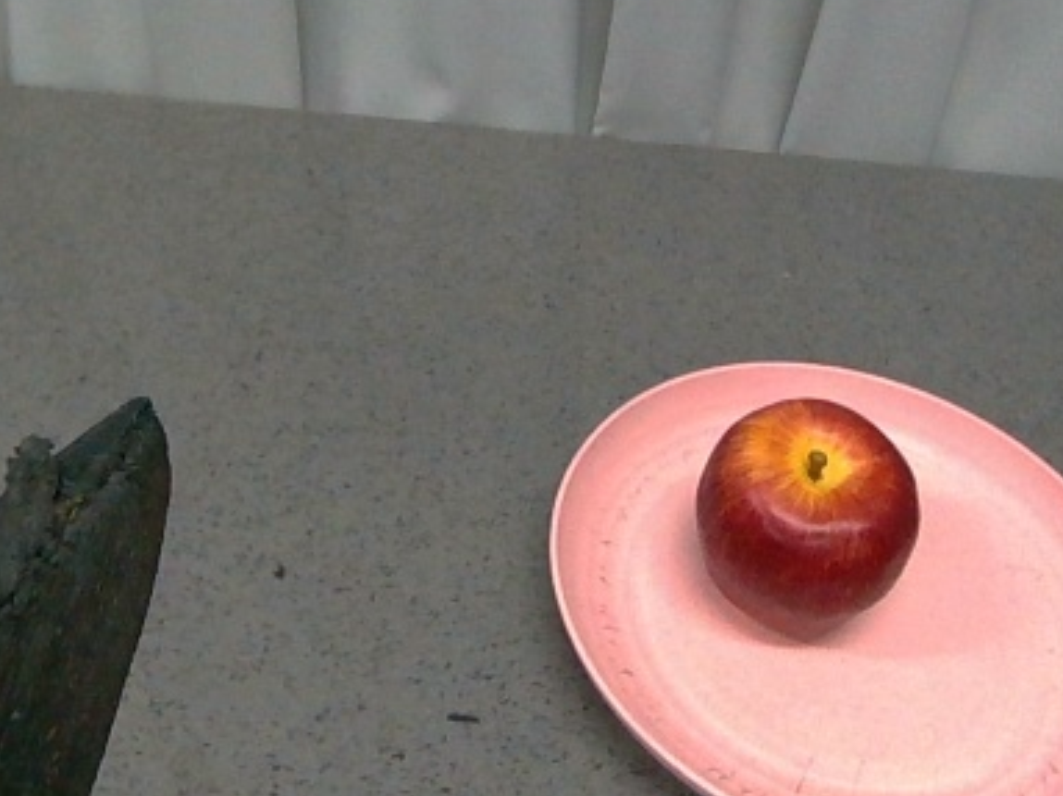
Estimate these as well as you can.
From this photo, how wide is the apple (metres)? Leave out the unit.
0.076
What's the range from the camera to the apple (metres)? Leave out the unit.
0.385
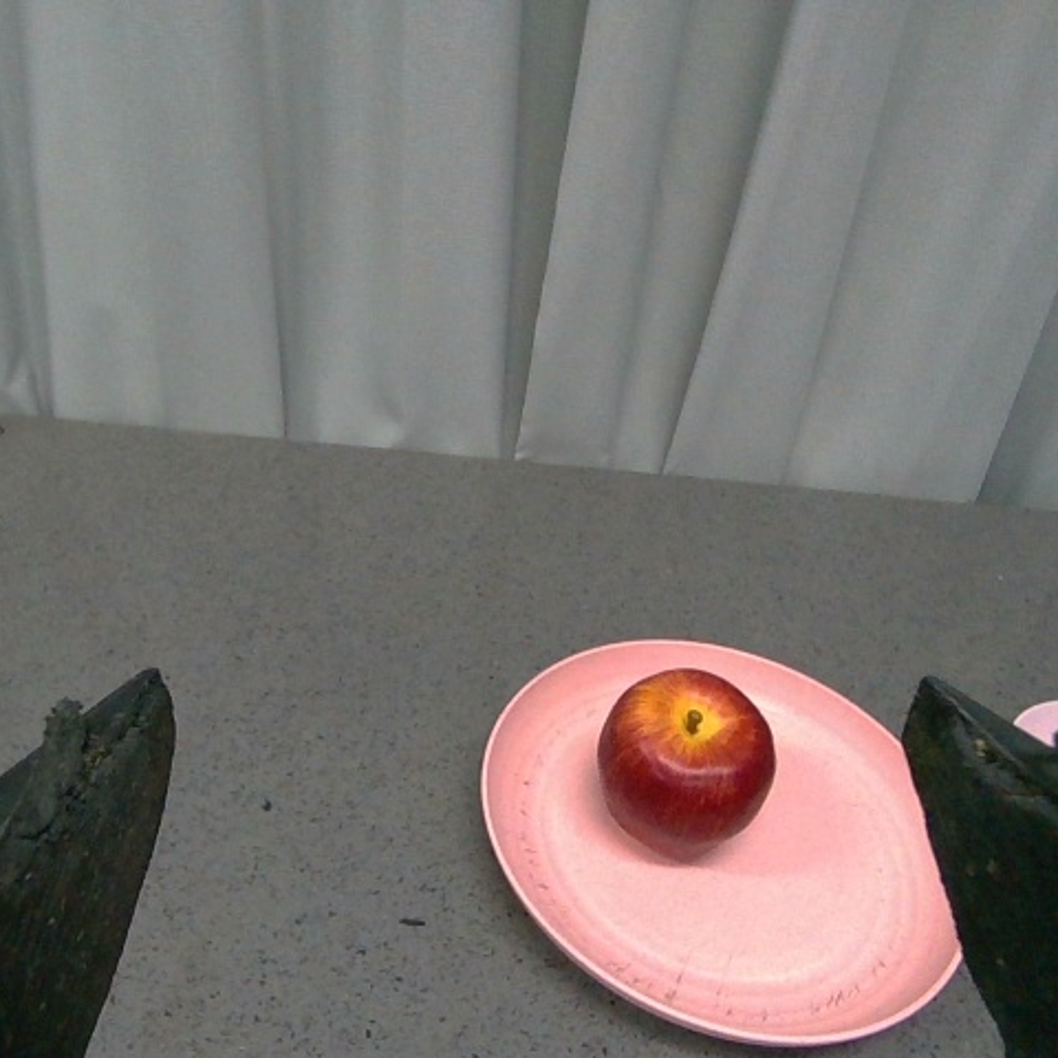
What's the range from the camera to the plate (metres)? Leave out the unit.
0.401
